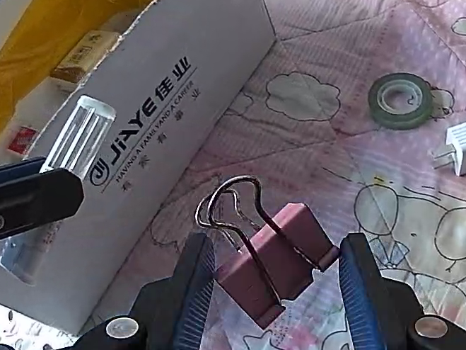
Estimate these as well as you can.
Would you say the tape roll is wider than 60 mm?
Answer: No.
Between the pink binder clip and the tape roll, which is nearer the lens?
Answer: pink binder clip
For the log: distance between the tape roll located at column 399, row 98 and the pink binder clip located at column 269, row 271, in millimeters?
Answer: 224
